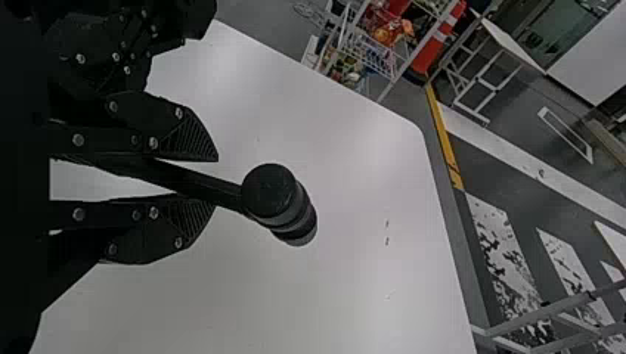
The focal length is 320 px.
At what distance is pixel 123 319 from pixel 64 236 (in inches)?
7.99

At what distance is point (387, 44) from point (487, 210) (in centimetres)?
156.3

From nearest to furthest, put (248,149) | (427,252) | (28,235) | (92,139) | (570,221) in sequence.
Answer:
(28,235)
(92,139)
(248,149)
(427,252)
(570,221)

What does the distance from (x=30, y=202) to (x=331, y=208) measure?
0.421 metres

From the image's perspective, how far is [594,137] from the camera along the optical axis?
6139 millimetres

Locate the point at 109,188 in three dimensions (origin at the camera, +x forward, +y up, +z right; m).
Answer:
(0.356, -0.014, -0.233)

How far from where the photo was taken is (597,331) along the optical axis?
1257 millimetres

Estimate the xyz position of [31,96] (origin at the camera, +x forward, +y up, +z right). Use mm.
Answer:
(96, 24, -87)

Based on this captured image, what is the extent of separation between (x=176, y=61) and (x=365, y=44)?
101.2 cm

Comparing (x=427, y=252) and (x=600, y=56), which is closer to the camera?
(x=427, y=252)

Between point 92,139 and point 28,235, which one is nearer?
point 28,235

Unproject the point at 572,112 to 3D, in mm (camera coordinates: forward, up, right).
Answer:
(6758, 1337, 5402)

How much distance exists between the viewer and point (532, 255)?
2.190m

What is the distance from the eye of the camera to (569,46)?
6540mm

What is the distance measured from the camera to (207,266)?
1.153 feet

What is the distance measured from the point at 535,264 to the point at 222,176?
239.7cm

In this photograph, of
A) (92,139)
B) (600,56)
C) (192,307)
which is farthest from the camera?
(600,56)

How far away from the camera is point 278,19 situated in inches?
115.65

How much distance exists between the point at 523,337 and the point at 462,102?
2671 millimetres

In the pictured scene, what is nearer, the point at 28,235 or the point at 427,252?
the point at 28,235

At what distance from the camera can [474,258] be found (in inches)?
73.63

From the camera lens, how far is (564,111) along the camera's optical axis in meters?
6.514

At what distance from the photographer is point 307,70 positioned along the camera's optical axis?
0.771 metres
